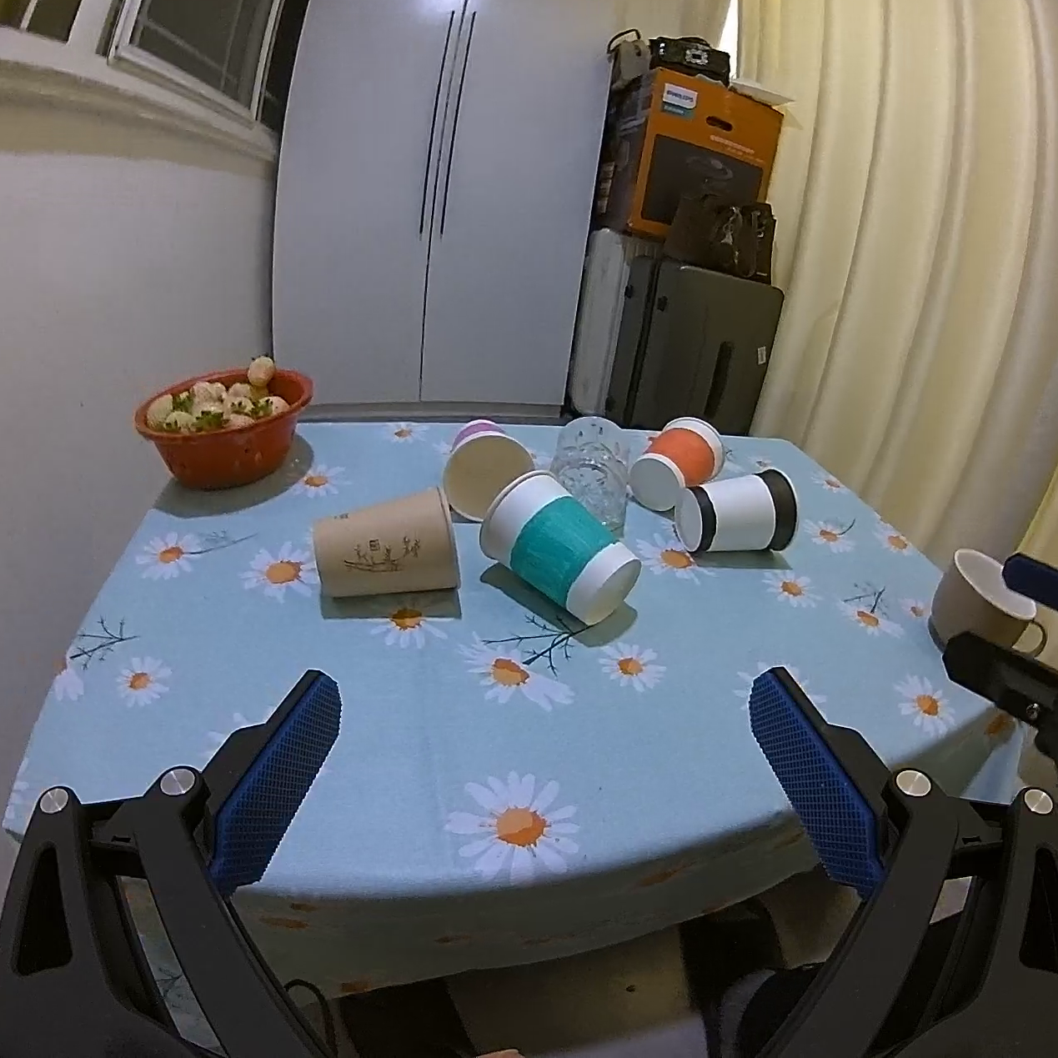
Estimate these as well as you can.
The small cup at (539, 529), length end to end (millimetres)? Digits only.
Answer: 105
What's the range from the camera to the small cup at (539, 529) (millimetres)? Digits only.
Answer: 326
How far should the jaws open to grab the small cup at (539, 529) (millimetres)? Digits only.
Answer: 59
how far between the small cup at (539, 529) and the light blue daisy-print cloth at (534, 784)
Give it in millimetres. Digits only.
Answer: 157
